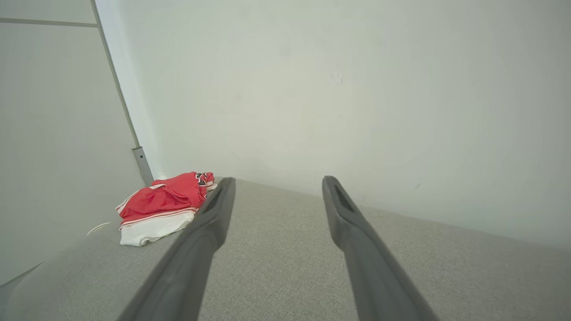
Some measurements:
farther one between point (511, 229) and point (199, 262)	point (511, 229)
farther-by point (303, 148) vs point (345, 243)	0.574 m
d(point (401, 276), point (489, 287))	0.298 m
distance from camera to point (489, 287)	0.245 m
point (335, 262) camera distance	0.305 m
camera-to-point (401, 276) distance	0.061 m
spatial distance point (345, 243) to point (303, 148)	0.585 m
